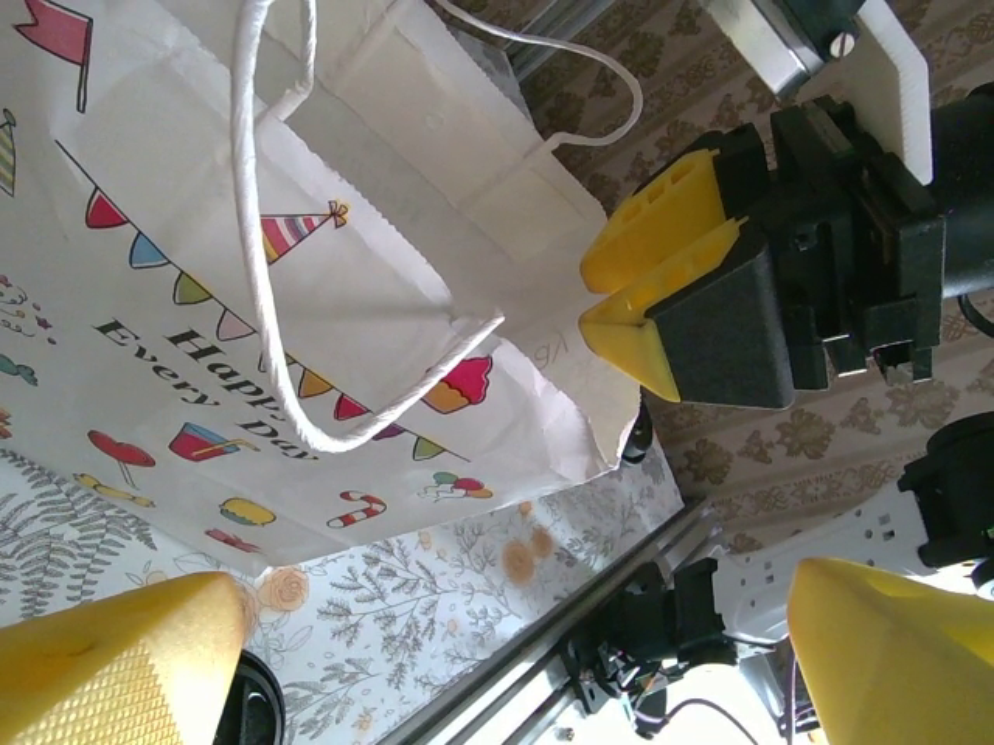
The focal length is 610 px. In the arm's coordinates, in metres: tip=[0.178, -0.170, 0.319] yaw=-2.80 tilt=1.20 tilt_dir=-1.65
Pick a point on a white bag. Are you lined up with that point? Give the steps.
White bag: at (135, 388)
Spot straight below the gripper: (29, 702)
Offset right in the image ≈ -0.031 m (measured parallel to the ground, though from here the point appears right of the landing spot)
Offset up in the image ≈ 0.092 m
Image right, in the arm's axes = (cos(yaw), sin(yaw)) = (cos(-2.80), sin(-2.80)) = (-0.942, -0.335)
Image up, in the arm's axes = (-sin(yaw), cos(yaw)) = (0.335, -0.942)
Move = offset right × image right + offset up × image up = -0.031 × (-0.942, -0.335) + 0.092 × (0.335, -0.942) = (0.060, -0.076) m
Goal = tip + move = (0.178, -0.170) + (0.060, -0.076) = (0.238, -0.246) m
Length of the move = √(0.060² + (-0.076)²) = 0.097 m
Lined up (within 0.02 m)? 0.097 ≥ 0.02, so no
